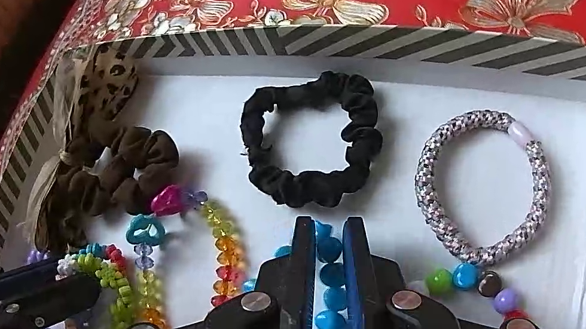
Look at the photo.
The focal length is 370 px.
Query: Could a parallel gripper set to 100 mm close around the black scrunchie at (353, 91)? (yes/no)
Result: yes
